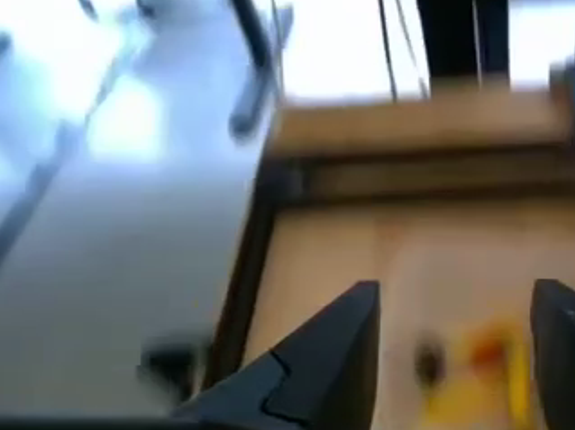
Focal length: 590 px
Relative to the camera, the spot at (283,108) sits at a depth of 68.6 centimeters.
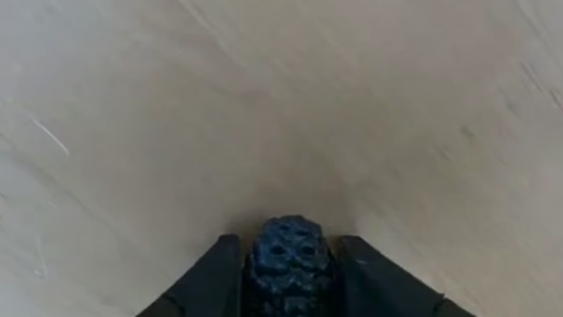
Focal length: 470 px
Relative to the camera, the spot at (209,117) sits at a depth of 9.5 centimeters.
